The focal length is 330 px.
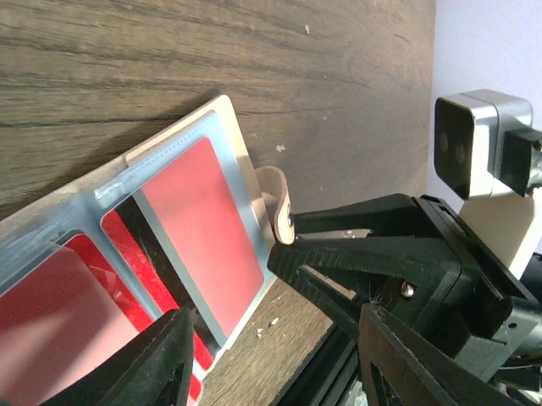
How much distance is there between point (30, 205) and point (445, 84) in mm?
655

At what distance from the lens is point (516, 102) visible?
0.13 m

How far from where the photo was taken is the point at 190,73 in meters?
0.13

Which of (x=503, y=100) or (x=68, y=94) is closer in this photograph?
(x=68, y=94)

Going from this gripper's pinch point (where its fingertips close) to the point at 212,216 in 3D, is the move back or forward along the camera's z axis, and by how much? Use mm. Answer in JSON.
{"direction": "forward", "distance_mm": 44}

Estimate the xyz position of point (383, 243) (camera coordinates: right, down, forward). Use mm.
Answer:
(49, 17, 149)

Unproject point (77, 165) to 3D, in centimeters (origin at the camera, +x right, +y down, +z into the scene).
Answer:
(-5.9, -1.2, 9.9)

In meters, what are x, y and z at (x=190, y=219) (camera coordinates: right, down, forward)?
(-0.033, 0.005, 0.129)

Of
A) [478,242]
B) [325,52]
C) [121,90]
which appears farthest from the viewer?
[325,52]

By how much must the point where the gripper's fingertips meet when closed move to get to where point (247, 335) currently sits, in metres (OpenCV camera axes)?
(-0.015, 0.036, 0.086)

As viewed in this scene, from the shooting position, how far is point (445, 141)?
6.19 inches

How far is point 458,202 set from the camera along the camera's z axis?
625 millimetres

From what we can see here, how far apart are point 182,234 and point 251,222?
0.04m

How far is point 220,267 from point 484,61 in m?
0.61

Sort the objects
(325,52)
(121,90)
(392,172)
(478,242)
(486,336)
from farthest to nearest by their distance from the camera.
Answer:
(392,172)
(325,52)
(478,242)
(486,336)
(121,90)

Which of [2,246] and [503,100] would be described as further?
[503,100]

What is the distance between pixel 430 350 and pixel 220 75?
130 millimetres

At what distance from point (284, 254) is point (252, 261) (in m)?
0.02

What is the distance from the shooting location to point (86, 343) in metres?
0.10

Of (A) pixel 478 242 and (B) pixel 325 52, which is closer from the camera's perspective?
(A) pixel 478 242

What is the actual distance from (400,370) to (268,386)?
160mm

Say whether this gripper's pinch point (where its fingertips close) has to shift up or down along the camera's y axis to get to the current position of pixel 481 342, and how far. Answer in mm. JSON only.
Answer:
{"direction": "down", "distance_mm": 19}

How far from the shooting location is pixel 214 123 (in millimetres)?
135

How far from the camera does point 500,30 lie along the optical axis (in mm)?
526

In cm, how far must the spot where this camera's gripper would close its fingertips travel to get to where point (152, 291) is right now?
4.9

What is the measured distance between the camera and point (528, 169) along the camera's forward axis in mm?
122

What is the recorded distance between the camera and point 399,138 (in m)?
0.41
